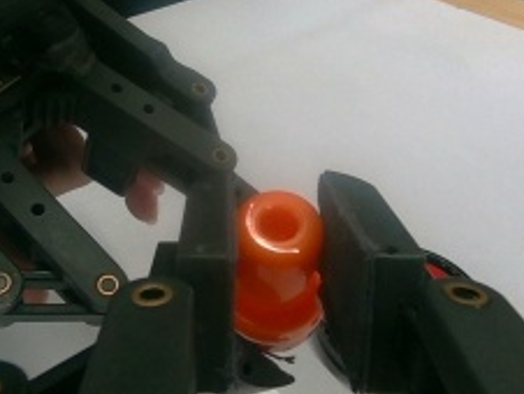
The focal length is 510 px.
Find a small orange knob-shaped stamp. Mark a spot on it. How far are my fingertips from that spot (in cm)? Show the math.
Where the fingertips would meet: pixel (273, 216), depth ≈ 11.2 cm
Small orange knob-shaped stamp: pixel (279, 225), depth ≈ 9.8 cm
Forward = object depth - fingertip depth = 9.8 - 11.2 = -1.4 cm
Right of the fingertips ≈ 0.0 cm
Down from the fingertips ≈ 0.1 cm
Straight-line distance = sqrt(forward^2 + right^2 + down^2) = sqrt((-1.4)^2 + 0.0^2 + 0.1^2) = 1.4 cm
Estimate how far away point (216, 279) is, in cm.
7.4
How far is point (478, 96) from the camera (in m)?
0.336
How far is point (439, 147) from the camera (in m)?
0.300
